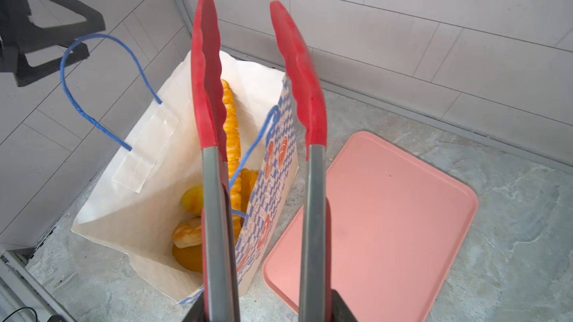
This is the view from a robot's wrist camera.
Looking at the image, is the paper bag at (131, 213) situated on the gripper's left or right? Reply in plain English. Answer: For alignment with the paper bag at (131, 213), the direction of travel is left.
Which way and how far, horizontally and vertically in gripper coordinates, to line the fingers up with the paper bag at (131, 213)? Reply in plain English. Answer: The sideways and vertical offset from the gripper's axis to the paper bag at (131, 213) is 190 mm left and 121 mm down.
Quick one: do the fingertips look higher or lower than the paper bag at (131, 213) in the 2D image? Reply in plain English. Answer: The fingertips are lower in the 2D image.
